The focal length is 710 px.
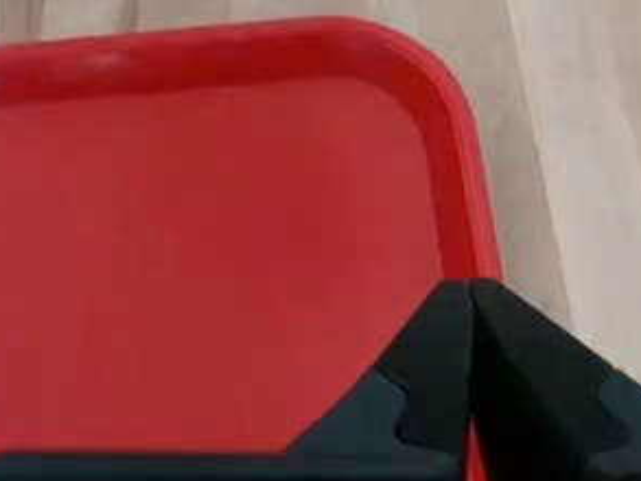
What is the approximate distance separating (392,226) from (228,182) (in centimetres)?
7.5

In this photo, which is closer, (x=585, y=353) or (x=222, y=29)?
(x=585, y=353)

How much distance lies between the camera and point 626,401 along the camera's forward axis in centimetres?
6.4

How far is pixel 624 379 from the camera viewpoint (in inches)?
2.70

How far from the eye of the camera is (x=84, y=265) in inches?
12.16

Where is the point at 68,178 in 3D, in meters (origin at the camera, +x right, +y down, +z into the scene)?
(-0.110, -0.028, 0.323)

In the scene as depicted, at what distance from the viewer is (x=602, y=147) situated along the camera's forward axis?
30.7cm

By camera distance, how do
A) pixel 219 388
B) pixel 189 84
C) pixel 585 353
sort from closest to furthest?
1. pixel 585 353
2. pixel 219 388
3. pixel 189 84

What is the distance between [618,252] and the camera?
290mm

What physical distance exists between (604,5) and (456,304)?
300 millimetres

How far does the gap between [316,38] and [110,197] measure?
11.5 cm

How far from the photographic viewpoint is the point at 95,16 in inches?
13.88

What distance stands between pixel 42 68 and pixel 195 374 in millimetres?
157

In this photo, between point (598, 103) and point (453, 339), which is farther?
point (598, 103)

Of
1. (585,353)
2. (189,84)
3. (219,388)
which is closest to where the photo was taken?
(585,353)

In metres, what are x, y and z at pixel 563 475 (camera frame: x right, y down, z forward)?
(0.021, 0.020, 0.061)

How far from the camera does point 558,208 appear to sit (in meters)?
0.299

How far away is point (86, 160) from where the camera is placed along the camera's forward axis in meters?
0.326

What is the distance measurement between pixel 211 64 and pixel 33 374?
5.92 inches

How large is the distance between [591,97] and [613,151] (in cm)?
3.0

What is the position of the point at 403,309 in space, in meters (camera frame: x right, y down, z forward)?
(0.035, 0.028, 0.290)

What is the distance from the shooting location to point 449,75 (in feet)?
0.995

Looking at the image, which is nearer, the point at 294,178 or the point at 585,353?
the point at 585,353
